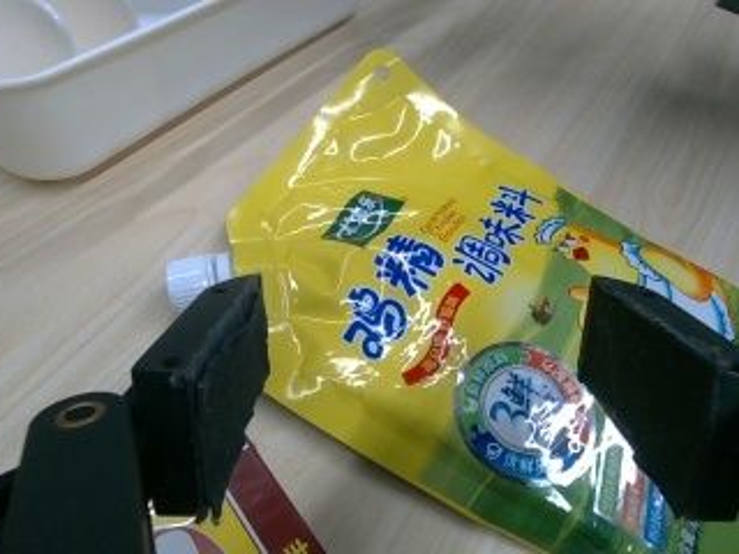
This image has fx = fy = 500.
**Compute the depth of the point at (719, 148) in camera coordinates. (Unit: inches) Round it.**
11

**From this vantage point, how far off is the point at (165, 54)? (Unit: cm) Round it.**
19

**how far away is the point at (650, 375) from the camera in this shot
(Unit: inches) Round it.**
3

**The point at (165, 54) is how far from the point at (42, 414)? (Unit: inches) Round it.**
7

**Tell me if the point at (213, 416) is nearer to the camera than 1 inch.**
no

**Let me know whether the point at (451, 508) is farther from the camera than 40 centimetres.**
no

